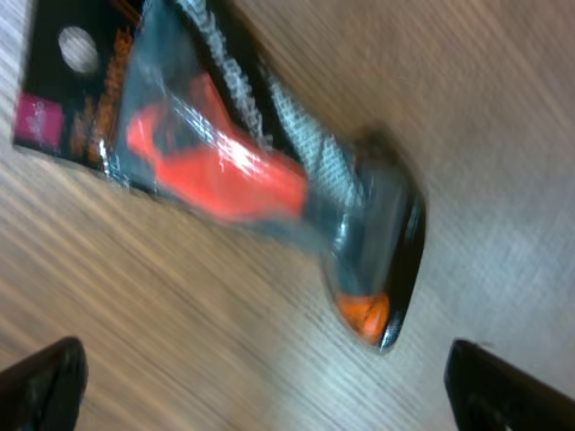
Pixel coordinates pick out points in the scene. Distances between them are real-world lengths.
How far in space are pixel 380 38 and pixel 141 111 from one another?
0.231ft

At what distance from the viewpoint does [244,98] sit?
0.10m

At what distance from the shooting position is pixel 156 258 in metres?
0.15

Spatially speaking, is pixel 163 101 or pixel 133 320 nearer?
pixel 163 101

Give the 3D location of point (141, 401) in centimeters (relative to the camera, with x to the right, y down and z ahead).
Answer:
(-7.5, 9.6, 19.6)

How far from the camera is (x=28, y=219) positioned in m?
0.15

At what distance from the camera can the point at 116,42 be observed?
0.11m

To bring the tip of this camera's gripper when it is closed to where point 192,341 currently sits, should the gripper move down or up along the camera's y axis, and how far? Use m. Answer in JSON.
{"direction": "down", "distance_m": 0.022}

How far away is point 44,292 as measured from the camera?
17.1 centimetres

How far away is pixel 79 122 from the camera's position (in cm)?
12.0

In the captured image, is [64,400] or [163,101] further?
[163,101]

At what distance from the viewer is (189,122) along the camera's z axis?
104mm

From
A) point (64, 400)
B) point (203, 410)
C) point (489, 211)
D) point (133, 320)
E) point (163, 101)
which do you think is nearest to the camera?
point (64, 400)

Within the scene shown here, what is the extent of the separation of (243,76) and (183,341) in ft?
0.40

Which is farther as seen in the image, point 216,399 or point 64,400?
point 216,399

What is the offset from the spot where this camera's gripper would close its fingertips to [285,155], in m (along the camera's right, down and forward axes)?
(0.005, -0.050, 0.008)

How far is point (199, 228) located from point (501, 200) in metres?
0.10

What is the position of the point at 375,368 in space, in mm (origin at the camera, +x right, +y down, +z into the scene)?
(37, 64, 164)

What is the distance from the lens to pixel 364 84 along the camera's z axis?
0.12 metres

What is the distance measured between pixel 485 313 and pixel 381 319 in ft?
0.18

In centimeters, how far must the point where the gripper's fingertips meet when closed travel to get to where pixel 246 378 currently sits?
9.3

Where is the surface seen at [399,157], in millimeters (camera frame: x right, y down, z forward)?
(35, -18, 124)

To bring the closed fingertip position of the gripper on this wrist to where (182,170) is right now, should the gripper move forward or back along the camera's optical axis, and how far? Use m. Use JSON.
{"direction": "forward", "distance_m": 0.017}

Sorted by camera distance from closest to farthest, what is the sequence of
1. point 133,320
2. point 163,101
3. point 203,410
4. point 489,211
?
point 163,101
point 489,211
point 133,320
point 203,410

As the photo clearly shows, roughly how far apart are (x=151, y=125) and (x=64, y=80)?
33mm

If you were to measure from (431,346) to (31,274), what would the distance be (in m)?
0.17

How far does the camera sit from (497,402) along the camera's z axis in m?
0.08
